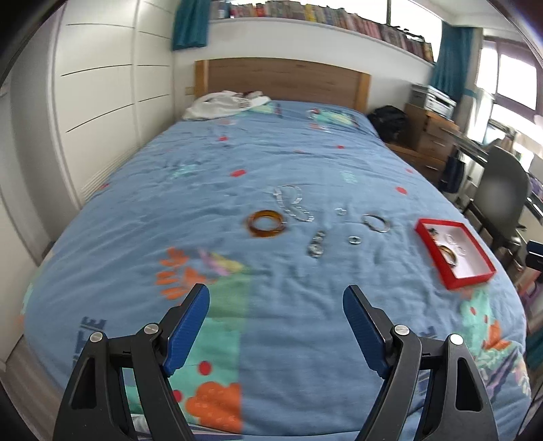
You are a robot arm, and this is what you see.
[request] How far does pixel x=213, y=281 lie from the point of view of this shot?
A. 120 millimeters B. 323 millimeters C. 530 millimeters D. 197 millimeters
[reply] B.
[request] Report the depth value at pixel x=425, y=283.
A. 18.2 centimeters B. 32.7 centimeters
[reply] B.
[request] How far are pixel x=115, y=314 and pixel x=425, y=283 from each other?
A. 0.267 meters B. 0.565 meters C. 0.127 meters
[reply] B.
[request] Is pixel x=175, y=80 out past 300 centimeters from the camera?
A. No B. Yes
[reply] A.
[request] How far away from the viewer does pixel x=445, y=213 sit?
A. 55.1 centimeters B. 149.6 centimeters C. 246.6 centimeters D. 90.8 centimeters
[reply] A.
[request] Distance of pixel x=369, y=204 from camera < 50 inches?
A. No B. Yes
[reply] B.
